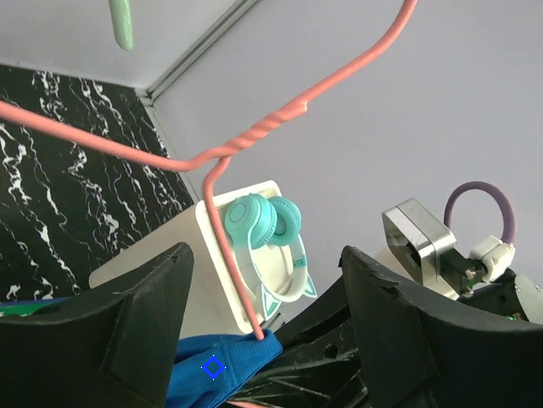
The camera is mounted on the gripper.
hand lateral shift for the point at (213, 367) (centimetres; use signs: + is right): -3.3
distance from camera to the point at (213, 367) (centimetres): 19.6
